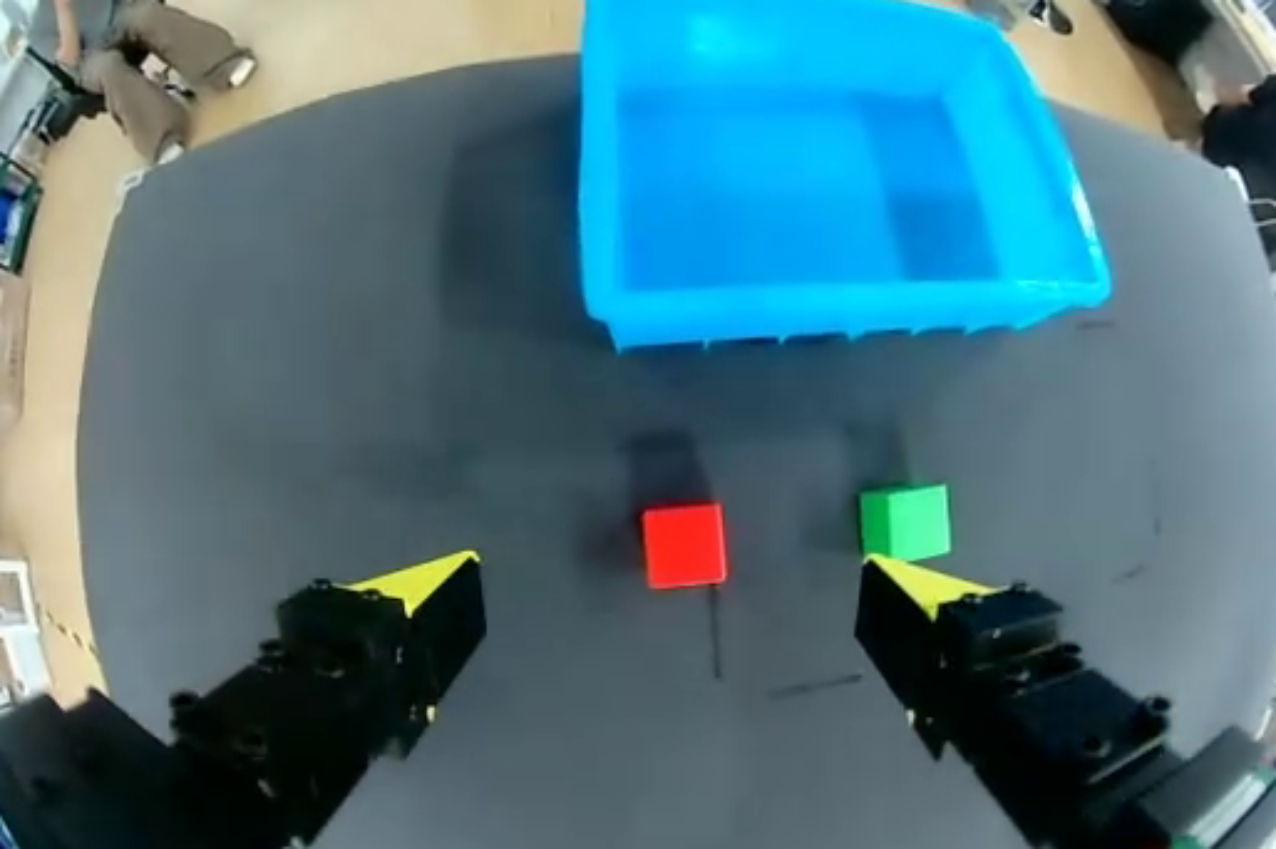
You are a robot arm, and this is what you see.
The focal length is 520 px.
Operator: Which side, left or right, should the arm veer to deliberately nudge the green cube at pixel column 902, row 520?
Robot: Right.
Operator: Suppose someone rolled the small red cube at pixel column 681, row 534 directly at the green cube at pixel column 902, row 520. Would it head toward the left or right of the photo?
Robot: Right.
